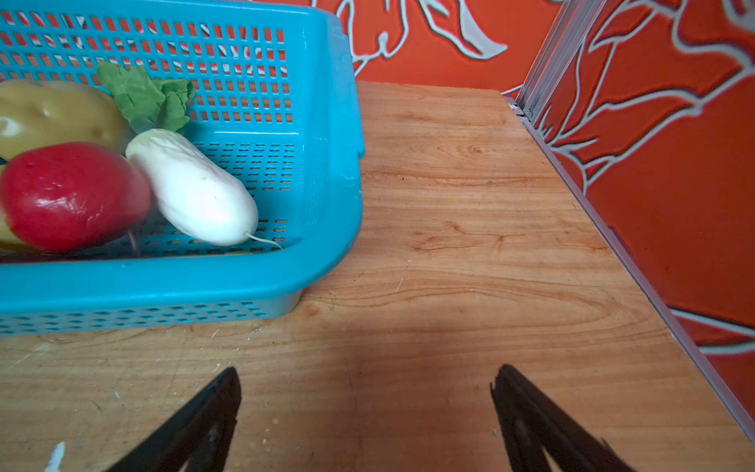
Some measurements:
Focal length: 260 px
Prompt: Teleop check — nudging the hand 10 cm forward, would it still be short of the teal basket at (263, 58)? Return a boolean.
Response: true

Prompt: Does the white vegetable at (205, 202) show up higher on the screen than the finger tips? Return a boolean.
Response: True.

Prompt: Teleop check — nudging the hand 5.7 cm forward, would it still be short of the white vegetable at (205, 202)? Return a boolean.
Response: true

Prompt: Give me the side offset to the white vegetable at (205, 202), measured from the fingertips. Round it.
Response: Around 0.10 m left.

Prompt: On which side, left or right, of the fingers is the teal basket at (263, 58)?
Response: Left.

